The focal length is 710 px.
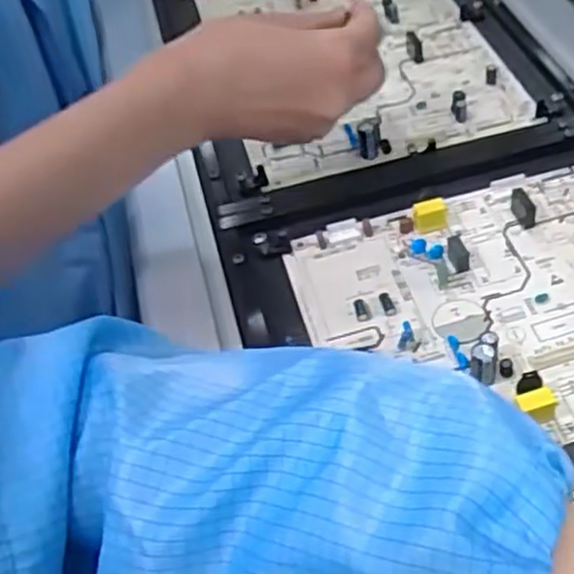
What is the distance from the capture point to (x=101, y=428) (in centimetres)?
27.4

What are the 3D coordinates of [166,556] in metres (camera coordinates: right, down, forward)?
(-0.037, 0.088, 0.234)

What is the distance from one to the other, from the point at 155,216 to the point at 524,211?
0.729 ft

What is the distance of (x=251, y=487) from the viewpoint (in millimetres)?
229

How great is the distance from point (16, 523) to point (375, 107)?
36.4 centimetres

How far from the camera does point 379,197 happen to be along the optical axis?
45.0cm

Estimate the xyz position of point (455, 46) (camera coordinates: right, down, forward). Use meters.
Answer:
(0.134, -0.183, 0.559)

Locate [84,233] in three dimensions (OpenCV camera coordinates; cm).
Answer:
(-14.2, -3.5, 56.9)

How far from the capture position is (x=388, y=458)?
0.21 m

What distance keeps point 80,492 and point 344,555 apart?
122 millimetres

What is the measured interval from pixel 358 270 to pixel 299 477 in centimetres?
20.7

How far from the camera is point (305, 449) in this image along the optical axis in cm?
22.6

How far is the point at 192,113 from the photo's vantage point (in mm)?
402

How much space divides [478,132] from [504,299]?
0.508ft

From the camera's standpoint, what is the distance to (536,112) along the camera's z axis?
48.0 cm

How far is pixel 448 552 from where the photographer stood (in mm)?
178

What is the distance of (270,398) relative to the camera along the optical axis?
256mm
